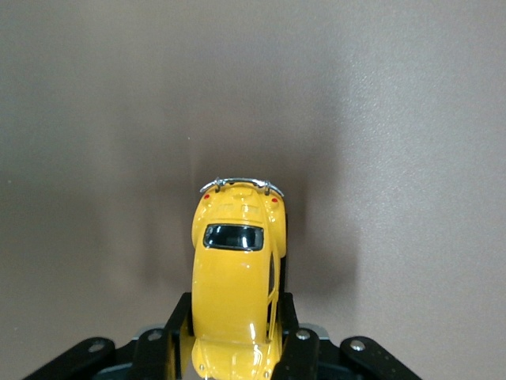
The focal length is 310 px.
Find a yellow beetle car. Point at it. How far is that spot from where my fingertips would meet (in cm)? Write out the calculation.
Where the fingertips would meet: at (236, 309), depth ≈ 16.4 cm
Yellow beetle car: at (239, 221), depth ≈ 13.0 cm
Forward = object depth - fingertip depth = 13.0 - 16.4 = -3.4 cm
Right of the fingertips ≈ 0.4 cm
Down from the fingertips ≈ -5.0 cm
Straight-line distance = √(forward² + right² + down²) = √((-3.4)² + 0.4² + (-5.0)²) = 6.1 cm
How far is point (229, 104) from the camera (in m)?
0.155
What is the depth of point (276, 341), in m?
0.136
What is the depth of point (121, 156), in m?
0.168
